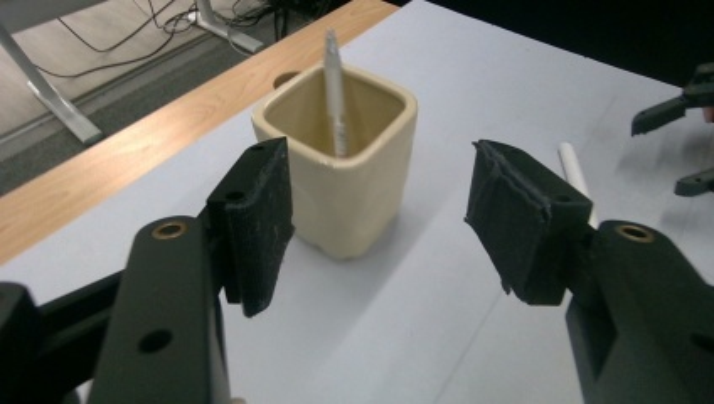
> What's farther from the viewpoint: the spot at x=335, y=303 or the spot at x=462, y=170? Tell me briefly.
The spot at x=462, y=170 lies farther out.
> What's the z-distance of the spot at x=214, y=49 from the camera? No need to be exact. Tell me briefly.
Estimated at 162 cm.
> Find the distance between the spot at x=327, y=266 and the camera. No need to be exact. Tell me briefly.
Close to 27 cm.
